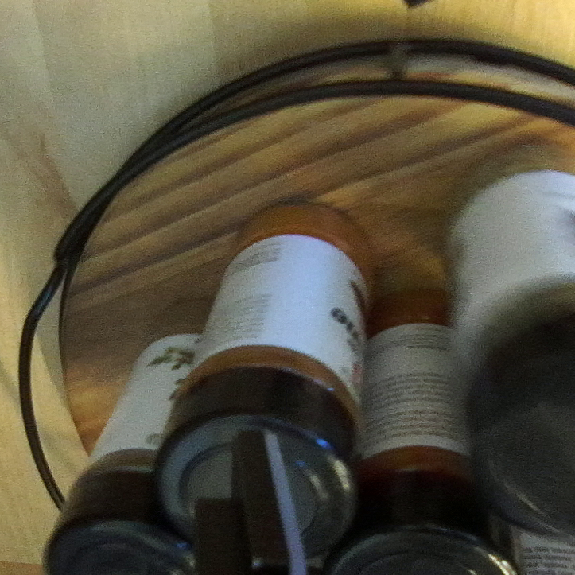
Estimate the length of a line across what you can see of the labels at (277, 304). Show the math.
Physical size ≈ 3.9 cm
Endpoints: (219, 291), (363, 324)
Size in pixels = √((363 - 219)² + (324 - 291)²) = 148 px
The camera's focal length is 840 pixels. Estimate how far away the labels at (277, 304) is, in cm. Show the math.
Distance from the camera = focal length · physical size / size in pixels = 840 · 3.9 / 148 = 22.1 cm
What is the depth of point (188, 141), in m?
0.239
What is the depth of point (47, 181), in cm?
29.6
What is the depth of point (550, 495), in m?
0.167
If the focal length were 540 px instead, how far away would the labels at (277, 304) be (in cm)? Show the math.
Distance from the camera = focal length · physical size / size in pixels = 540 · 3.9 / 148 = 14.2 cm
